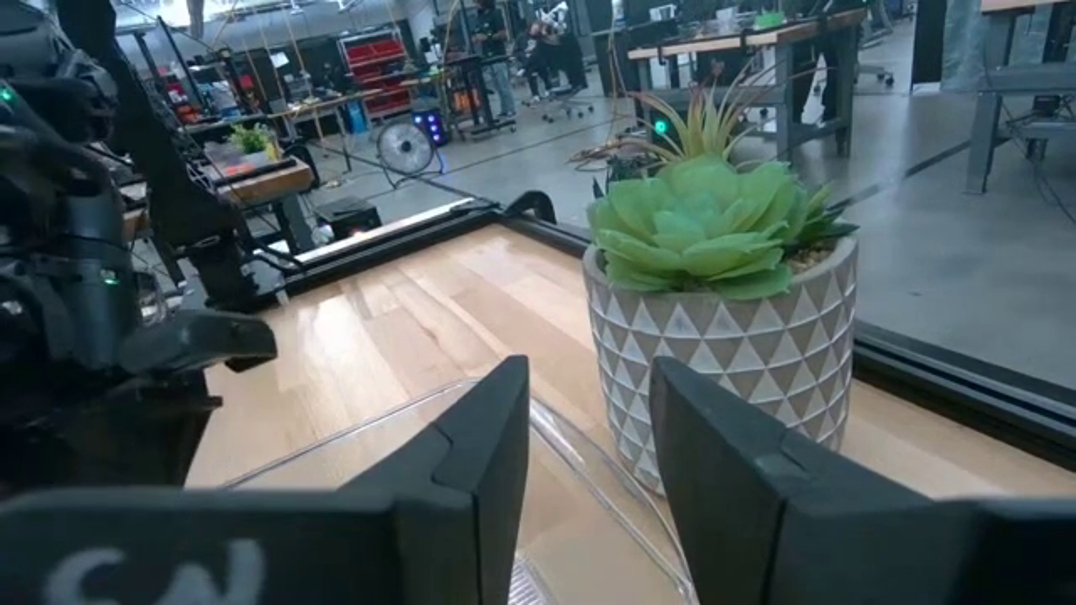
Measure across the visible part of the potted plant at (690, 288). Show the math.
Actual size: about 11.6 cm
Endpoints: (588, 302), (855, 266)
Size in the image = sqrt((855 - 588)^2 + (302 - 266)^2) = 269 px
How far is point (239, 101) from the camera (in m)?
3.492
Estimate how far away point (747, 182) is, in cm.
23.4
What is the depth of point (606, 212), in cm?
25.3
